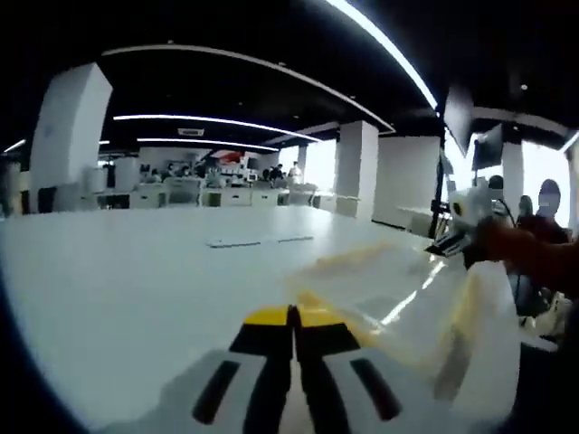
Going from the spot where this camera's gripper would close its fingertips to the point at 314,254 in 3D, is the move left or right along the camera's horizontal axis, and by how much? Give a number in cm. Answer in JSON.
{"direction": "right", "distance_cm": 3.3}

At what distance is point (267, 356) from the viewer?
0.206 feet

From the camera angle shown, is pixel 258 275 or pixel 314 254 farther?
pixel 314 254

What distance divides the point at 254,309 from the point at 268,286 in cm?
3.6

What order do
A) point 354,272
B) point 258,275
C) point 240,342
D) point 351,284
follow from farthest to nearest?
point 354,272, point 351,284, point 258,275, point 240,342

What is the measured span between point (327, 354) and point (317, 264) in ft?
0.633

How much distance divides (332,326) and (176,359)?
115 mm

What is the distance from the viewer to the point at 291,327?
8.8 centimetres

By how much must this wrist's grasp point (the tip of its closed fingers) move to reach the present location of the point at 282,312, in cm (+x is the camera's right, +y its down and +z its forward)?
(-0.3, 0.4, -2.6)

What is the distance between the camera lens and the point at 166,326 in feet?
0.356

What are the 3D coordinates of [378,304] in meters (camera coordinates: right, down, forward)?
(0.106, 0.110, 0.202)

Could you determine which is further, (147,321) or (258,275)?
(258,275)

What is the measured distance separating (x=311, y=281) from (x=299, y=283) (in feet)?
0.053

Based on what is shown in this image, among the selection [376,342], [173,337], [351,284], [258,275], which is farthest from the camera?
[351,284]

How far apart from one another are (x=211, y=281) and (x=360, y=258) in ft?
0.759

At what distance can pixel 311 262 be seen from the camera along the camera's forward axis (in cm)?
25.4

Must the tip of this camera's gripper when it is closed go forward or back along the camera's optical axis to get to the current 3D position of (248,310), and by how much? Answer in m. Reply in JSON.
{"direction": "forward", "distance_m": 0.031}

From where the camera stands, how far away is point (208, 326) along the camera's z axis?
0.414 ft

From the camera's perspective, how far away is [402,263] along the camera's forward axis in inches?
12.32

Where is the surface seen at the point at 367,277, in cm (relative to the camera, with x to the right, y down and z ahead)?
(10.8, 8.8, 25.1)

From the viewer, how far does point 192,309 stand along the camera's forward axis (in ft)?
0.441

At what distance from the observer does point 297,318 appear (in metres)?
0.096

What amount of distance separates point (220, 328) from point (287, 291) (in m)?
0.084

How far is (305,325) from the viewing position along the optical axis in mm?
86

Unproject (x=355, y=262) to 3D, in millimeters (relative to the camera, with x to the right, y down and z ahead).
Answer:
(96, 72, 280)

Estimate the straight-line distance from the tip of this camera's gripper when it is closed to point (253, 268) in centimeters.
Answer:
9.8

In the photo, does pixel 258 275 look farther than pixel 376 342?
Yes
